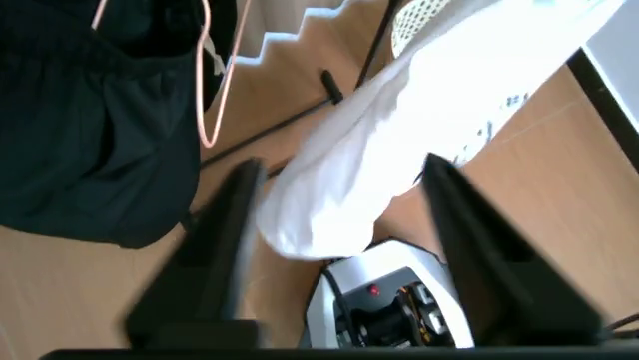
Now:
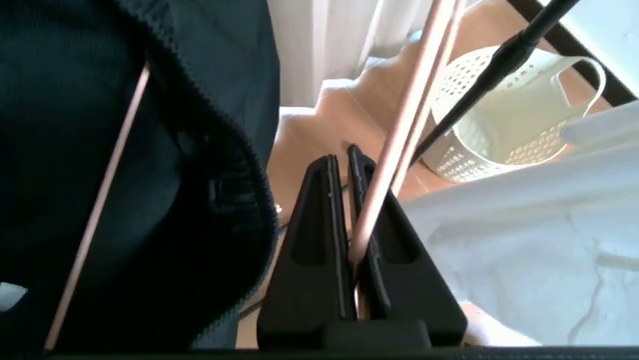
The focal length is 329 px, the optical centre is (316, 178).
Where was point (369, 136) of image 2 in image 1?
[343, 66]
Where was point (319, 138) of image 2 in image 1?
[299, 64]
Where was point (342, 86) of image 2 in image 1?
[325, 15]
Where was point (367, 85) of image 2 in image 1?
[348, 17]
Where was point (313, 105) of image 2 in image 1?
[294, 29]
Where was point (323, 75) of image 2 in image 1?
[306, 1]
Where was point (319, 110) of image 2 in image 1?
[301, 36]
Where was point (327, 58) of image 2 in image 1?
out of view
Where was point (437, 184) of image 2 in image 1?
hidden
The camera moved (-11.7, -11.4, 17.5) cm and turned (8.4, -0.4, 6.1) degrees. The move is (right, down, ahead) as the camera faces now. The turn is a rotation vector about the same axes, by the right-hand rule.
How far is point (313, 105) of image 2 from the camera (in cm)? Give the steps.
Match in image 1: (294, 29)
Lens distortion: small
With the camera's turn undone = (294, 29) rotated by (-8.4, 0.4, -6.1) degrees = (285, 87)
Disparity in x = 285 - 313 = -28 px
Pixels from centre = 285 - 316 = -31 px
Depth = (focal length · move right - pixels from centre · move ahead) / disparity = (329 · (-11.7) - (-31) · 17.5) / (-28) = (-3849.3 - (-542.5)) / (-28) = -3306.8 / (-28) = 118.1 cm
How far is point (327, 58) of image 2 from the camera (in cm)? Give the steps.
Match in image 1: out of view, so can't triangulate
Depth ≈ 107.4 cm
